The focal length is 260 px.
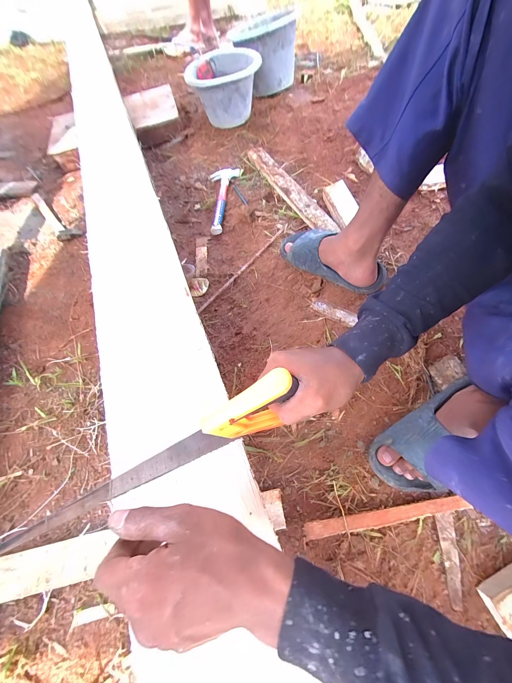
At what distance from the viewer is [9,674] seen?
14.21 inches

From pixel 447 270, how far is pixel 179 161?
1028 mm

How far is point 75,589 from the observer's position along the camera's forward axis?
40.9cm

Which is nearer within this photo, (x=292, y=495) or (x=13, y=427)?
(x=292, y=495)

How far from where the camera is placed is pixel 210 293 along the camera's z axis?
0.680 meters

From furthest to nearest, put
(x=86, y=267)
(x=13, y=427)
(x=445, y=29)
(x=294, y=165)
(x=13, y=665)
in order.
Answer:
(x=294, y=165) → (x=86, y=267) → (x=13, y=427) → (x=13, y=665) → (x=445, y=29)

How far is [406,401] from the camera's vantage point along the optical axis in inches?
19.61

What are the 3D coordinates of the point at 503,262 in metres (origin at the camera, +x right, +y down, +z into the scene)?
(0.250, -0.080, 0.264)

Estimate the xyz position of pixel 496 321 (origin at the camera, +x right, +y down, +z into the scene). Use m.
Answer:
(0.285, -0.024, 0.309)

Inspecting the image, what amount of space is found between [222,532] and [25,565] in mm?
445

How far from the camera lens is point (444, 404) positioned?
442 millimetres

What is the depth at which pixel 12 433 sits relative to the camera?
53.1 cm

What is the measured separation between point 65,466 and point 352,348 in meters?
0.567

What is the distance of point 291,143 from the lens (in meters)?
0.927

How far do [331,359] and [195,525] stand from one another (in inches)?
7.20

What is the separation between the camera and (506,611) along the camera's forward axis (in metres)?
0.348

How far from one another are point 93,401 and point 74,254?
51.2 centimetres

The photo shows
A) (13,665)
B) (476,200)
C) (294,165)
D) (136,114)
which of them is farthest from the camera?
(136,114)

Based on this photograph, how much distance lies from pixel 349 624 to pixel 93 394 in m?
0.564

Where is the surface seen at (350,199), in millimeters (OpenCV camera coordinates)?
(253, -381, 703)

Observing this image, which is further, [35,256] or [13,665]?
[35,256]

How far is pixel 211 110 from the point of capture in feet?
3.008
